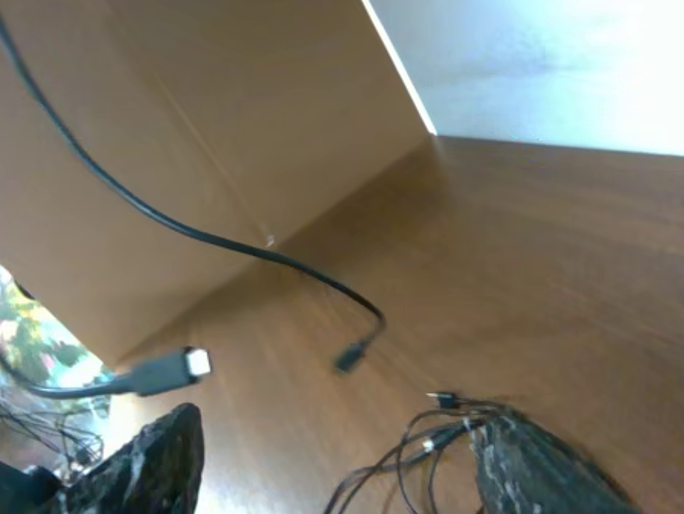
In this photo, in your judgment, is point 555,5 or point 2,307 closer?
point 555,5

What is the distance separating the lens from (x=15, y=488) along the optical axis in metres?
0.406

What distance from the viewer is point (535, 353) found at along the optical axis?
44.2 cm

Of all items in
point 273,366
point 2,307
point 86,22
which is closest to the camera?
point 273,366

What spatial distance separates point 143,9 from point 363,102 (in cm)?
42.7

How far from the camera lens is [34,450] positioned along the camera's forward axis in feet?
7.201

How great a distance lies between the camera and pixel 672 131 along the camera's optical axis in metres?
0.550

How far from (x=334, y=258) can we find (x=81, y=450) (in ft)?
6.559

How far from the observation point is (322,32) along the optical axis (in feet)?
3.069

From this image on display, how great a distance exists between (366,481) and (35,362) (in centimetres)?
239.4

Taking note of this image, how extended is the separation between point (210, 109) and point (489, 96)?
0.490 m

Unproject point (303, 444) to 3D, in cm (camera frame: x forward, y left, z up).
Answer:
(50.4, 3.8, -19.0)

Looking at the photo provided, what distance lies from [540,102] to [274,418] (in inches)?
22.29

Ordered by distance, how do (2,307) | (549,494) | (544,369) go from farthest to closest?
(2,307) > (544,369) > (549,494)

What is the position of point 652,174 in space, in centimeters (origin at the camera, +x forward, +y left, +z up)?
(55.8, -35.6, 9.4)

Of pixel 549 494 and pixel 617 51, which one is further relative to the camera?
pixel 617 51

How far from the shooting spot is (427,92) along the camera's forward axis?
97.8 cm

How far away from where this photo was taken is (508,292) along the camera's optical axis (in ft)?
1.732

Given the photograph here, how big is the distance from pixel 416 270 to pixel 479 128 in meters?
0.376

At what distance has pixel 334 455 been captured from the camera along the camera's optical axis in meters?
0.471

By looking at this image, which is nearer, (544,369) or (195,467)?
(195,467)

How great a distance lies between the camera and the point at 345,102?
98.5cm

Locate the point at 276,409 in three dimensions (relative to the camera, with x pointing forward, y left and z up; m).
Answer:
(0.577, 0.076, -0.177)
